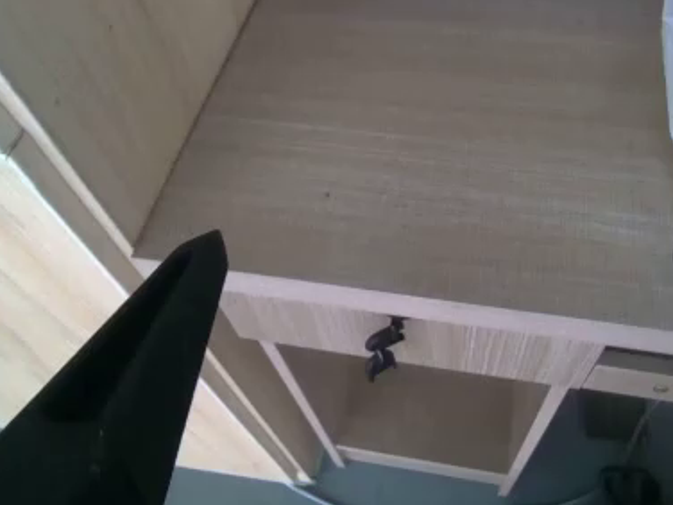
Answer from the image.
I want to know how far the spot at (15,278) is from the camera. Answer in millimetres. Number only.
427
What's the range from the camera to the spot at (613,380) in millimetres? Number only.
440
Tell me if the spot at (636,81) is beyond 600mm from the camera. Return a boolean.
false
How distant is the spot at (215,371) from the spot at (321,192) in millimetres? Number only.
243
